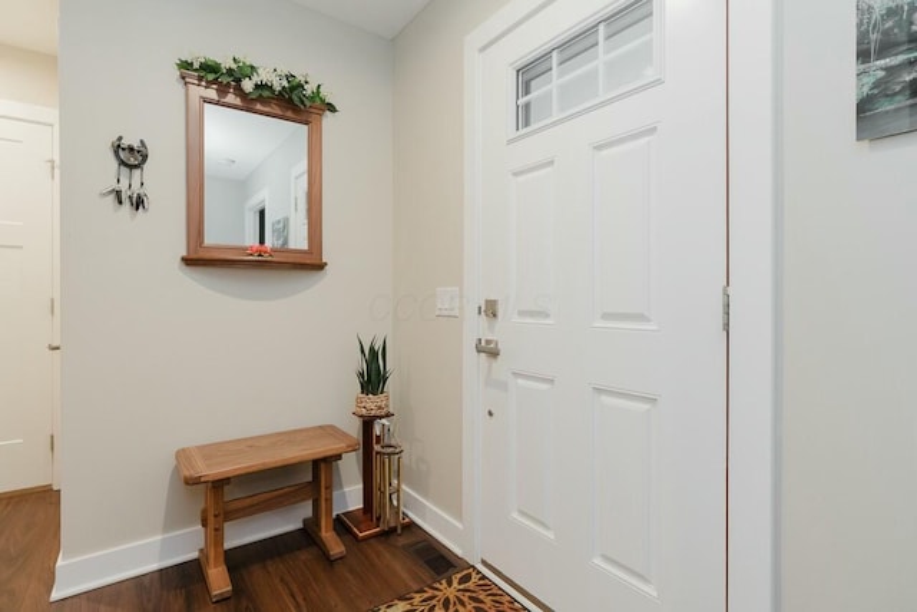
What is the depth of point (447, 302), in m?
2.13
